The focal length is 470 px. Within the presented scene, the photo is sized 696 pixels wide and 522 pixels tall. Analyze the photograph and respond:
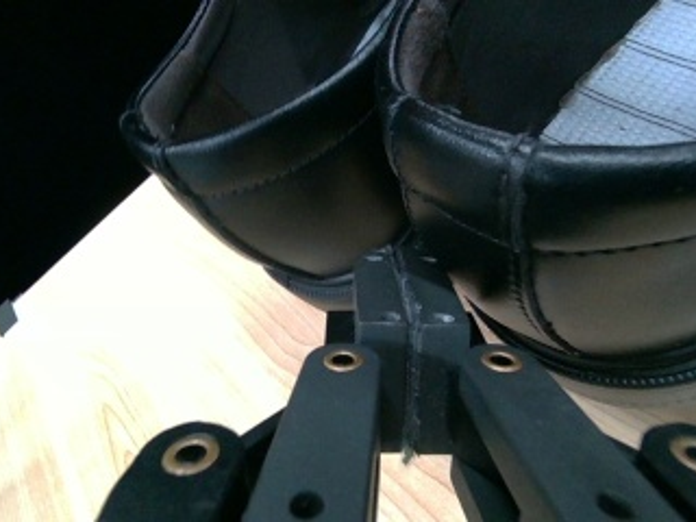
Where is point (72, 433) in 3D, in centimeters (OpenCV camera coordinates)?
(-19.6, 12.3, 33.8)

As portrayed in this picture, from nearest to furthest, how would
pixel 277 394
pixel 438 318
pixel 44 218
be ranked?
pixel 438 318
pixel 277 394
pixel 44 218

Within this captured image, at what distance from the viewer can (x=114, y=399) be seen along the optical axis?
1.114ft

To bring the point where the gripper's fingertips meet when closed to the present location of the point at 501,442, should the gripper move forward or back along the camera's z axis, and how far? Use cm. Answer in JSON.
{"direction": "back", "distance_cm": 5.4}

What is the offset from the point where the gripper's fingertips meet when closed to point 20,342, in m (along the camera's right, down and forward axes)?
(-0.306, 0.067, 0.317)

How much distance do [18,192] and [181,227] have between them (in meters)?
0.548

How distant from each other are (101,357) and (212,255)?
0.116m

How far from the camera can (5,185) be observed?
2.551 feet

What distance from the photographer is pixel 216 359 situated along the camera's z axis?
1.052 feet

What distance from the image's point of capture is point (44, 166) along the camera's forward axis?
2.649ft

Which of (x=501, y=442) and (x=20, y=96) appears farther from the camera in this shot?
(x=20, y=96)

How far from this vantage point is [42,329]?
1.399 feet

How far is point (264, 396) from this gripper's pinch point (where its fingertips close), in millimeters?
201

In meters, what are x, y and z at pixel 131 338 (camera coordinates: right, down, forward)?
(-0.168, 0.060, 0.369)

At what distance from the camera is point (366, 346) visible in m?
0.076

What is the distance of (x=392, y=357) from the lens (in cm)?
8.1

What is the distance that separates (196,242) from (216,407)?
15.8cm

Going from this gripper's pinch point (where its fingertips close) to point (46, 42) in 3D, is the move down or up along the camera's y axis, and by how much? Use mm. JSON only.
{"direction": "up", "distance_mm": 359}

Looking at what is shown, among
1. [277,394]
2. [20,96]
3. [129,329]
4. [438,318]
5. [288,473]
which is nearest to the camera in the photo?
[288,473]

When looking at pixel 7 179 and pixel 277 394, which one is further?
pixel 7 179

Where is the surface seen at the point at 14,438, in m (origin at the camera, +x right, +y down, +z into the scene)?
(-0.254, 0.135, 0.361)

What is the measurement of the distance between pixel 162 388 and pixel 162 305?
0.075m

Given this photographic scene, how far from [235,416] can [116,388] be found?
0.116m

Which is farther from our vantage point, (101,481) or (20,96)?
(20,96)

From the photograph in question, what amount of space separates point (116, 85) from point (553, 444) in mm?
974

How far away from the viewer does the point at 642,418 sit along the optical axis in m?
0.200

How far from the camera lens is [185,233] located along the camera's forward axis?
41.9 centimetres
